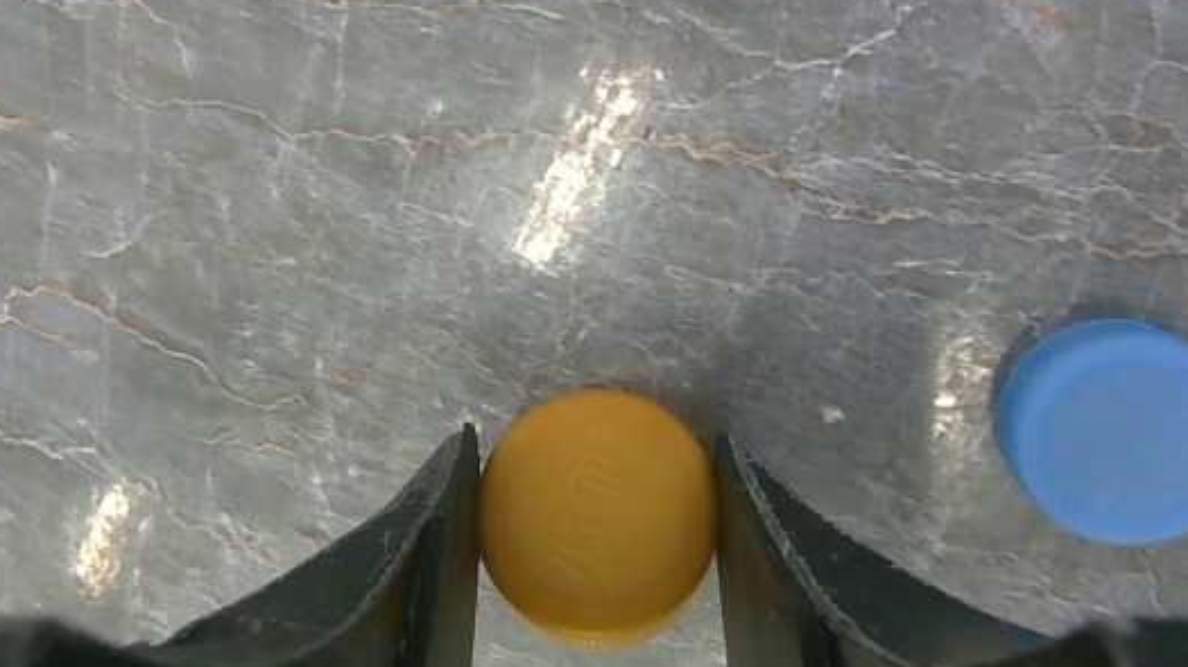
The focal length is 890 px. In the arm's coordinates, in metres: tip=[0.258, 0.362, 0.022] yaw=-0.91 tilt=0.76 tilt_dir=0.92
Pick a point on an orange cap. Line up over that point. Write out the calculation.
Orange cap: at (598, 514)
Spot straight below the gripper: (604, 457)
Gap right in the image ≈ 0.002 m
Gap up in the image ≈ -0.005 m
Image right, in the arm's axes = (cos(yaw), sin(yaw)) = (cos(-0.91), sin(-0.91)) = (0.614, -0.790)
Image up, in the arm's axes = (-sin(yaw), cos(yaw)) = (0.790, 0.614)
Move = gap right · image right + gap up · image up = 0.002 · (0.614, -0.790) + (-0.005) · (0.790, 0.614) = (-0.003, -0.005) m
New position = tip + move = (0.258, 0.362) + (-0.003, -0.005) = (0.255, 0.357) m
Distance to move = √((-0.003)² + (-0.005)²) = 0.006 m
Lined up already (within 0.02 m)? 0.006 < 0.02, so yes
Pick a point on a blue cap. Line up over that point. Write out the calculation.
Blue cap: at (1123, 430)
Spot straight below the gripper: (604, 457)
Gap right in the image ≈ 0.078 m
Gap up in the image ≈ 0.009 m
Image right, in the arm's axes = (cos(yaw), sin(yaw)) = (cos(-0.91), sin(-0.91)) = (0.614, -0.790)
Image up, in the arm's axes = (-sin(yaw), cos(yaw)) = (0.790, 0.614)
Move = gap right · image right + gap up · image up = 0.078 · (0.614, -0.790) + 0.009 · (0.790, 0.614) = (0.055, -0.056) m
New position = tip + move = (0.258, 0.362) + (0.055, -0.056) = (0.313, 0.306) m
Distance to move = √(0.055² + (-0.056)²) = 0.078 m
Lined up already (within 0.02 m)? 0.078 ≥ 0.02, so no
